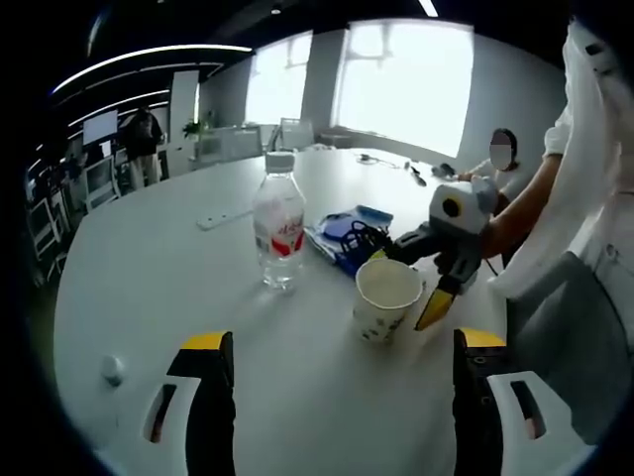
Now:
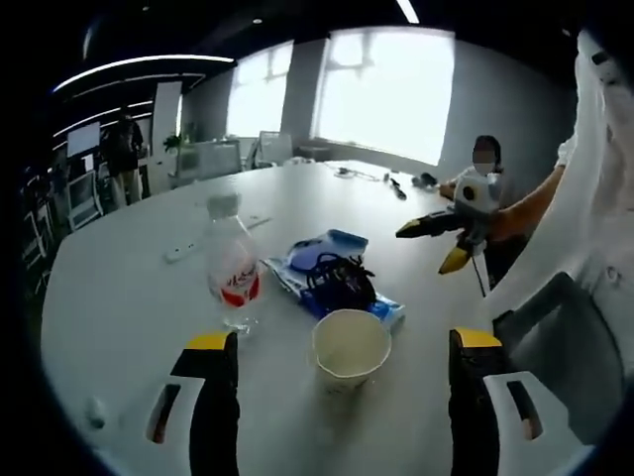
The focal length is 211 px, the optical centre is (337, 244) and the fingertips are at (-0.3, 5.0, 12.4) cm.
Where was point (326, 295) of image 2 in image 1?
[359, 257]
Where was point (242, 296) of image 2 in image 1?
[288, 245]
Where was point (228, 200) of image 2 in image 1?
[284, 158]
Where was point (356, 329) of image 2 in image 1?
[392, 276]
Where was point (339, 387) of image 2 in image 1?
[376, 326]
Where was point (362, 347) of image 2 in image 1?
[398, 286]
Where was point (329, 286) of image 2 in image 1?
[362, 249]
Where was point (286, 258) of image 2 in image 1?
[319, 227]
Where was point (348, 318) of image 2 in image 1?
[386, 265]
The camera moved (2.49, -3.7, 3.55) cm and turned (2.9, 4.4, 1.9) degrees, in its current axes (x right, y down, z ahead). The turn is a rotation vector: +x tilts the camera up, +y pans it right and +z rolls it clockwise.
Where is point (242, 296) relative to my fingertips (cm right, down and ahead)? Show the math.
Same point in image 1: (288, 245)
Lens distortion: too large to triangulate
Estimated depth ≈ 19.2 cm
Right of the camera ≈ -9.5 cm
Down from the camera ≈ 5.1 cm
Offset = (right, down, depth) − fingertips = (-9.5, 5.1, 19.2) − (-0.3, 5.0, 12.4) = (-9.2, 0.1, 6.8) cm
Would closing now pinch that exact spot? no
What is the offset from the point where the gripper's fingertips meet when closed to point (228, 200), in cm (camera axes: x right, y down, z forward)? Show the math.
Same point in image 1: (284, 158)
Lens distortion: too large to triangulate
Estimated depth ≈ 15.7 cm
Right of the camera ≈ -9.1 cm
Down from the camera ≈ -3.7 cm
Offset = (right, down, depth) − fingertips = (-9.1, -3.7, 15.7) − (-0.3, 5.0, 12.4) = (-8.8, -8.7, 3.3) cm
Would closing now pinch that exact spot? no
